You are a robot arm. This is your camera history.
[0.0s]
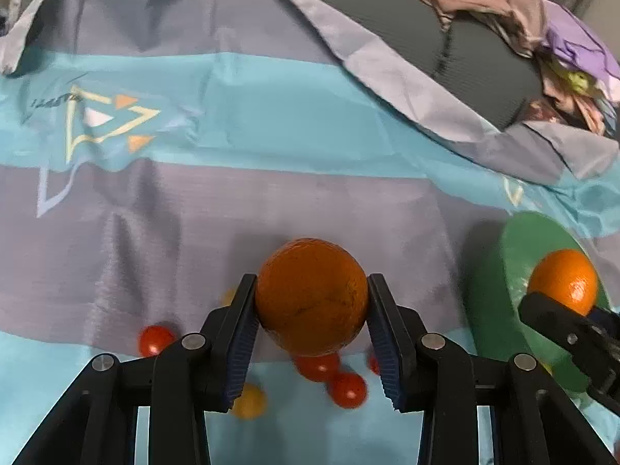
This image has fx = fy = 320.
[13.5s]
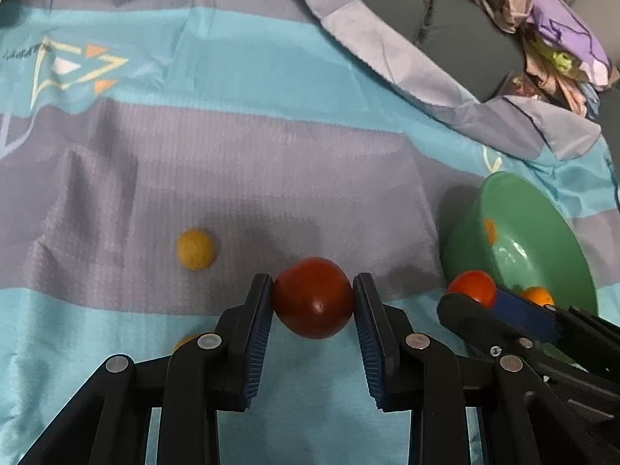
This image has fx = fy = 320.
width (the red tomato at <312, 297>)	0.030 metres.
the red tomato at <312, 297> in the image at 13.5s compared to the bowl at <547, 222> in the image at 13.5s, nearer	The red tomato.
